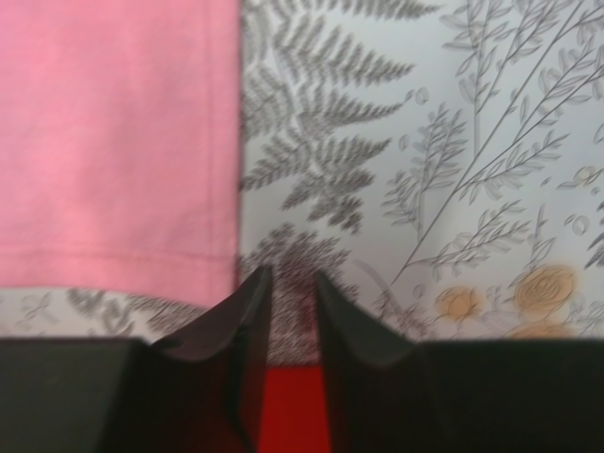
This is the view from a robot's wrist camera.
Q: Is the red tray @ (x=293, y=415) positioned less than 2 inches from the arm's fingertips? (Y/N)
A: N
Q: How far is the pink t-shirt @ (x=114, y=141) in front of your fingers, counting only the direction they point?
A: Approximately 1.2 inches
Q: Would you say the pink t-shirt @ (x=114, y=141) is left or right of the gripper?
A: Left
